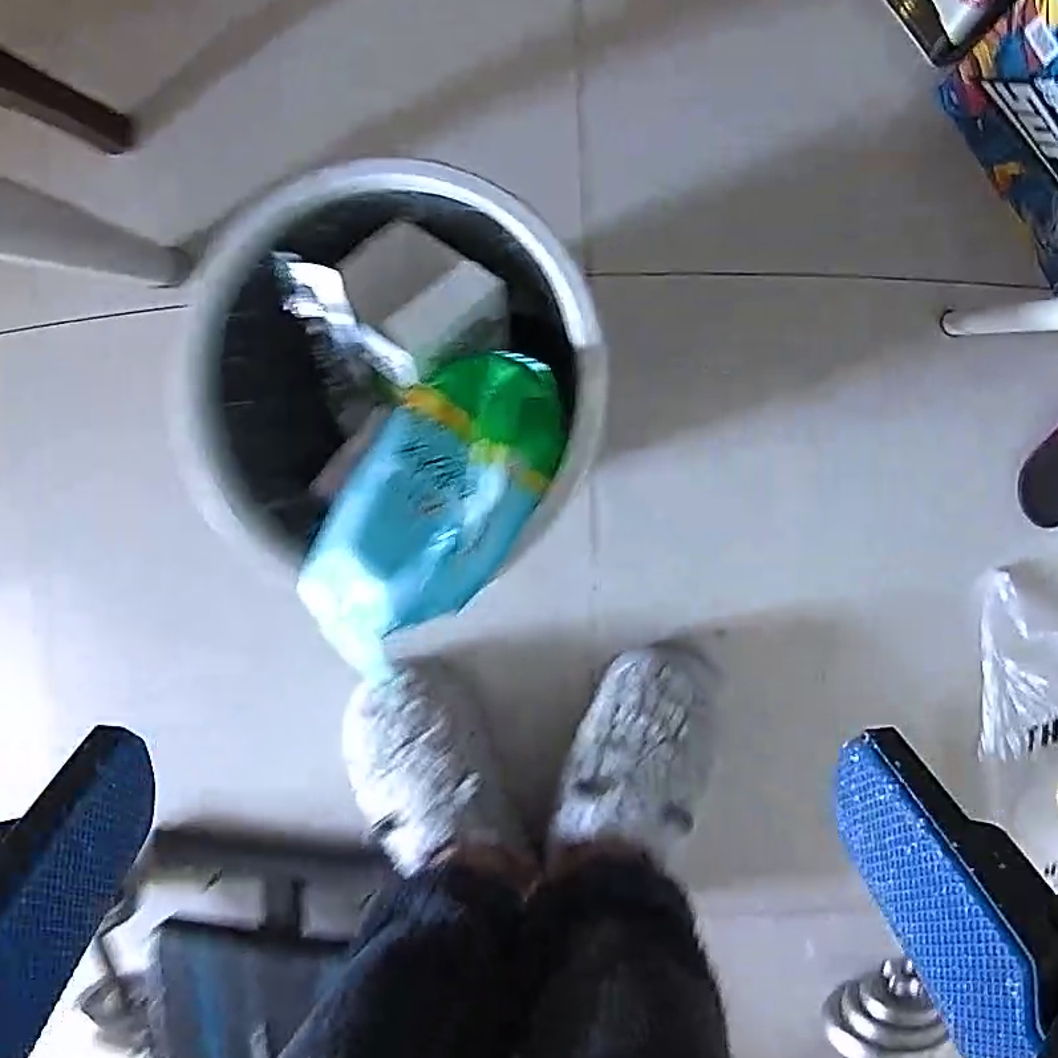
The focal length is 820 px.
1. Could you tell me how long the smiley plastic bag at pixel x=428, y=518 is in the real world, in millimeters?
roughly 187 mm
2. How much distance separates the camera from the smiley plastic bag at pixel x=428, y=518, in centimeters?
roughly 43.0 cm
